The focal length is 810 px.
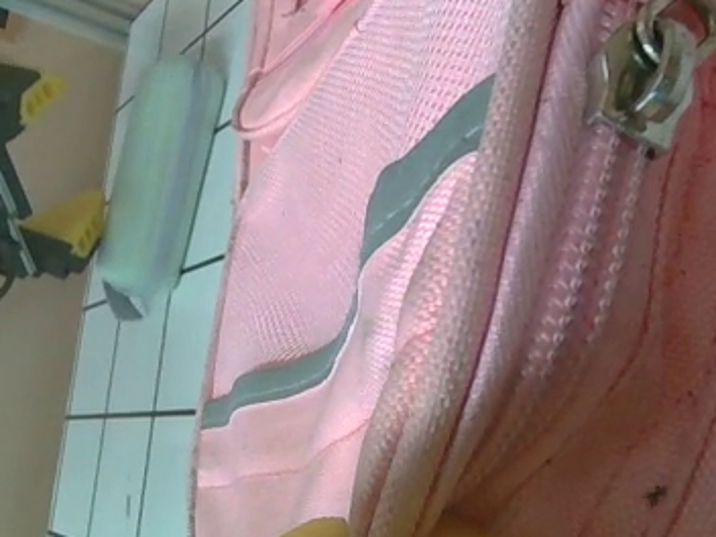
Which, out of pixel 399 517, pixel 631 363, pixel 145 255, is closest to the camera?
pixel 399 517

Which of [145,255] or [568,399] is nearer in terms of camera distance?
[568,399]

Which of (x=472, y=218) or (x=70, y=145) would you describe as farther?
(x=70, y=145)

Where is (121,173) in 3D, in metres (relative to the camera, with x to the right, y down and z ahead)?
(-0.176, -0.070, 0.598)

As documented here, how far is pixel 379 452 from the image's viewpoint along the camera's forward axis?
3.32 inches

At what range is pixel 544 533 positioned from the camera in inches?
3.86

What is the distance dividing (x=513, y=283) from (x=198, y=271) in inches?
18.94

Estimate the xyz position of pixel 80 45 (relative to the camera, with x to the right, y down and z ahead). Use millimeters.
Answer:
(-293, -235, 845)

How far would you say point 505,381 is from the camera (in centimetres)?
8.5

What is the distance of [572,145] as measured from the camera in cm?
9.1

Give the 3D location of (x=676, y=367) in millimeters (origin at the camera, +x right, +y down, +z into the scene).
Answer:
(43, 13, 109)

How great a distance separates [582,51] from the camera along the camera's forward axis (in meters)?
0.093

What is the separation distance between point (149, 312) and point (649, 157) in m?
0.552

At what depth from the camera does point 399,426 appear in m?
0.084

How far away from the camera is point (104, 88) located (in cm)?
84.9

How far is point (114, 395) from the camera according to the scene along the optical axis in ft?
2.080

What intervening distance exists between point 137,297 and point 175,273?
44 mm

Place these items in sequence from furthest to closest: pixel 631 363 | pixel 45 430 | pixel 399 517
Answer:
pixel 45 430 > pixel 631 363 > pixel 399 517

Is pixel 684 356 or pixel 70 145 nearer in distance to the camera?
pixel 684 356

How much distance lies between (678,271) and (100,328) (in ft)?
2.129

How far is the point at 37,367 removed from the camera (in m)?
0.756

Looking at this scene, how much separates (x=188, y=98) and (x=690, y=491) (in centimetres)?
52.4
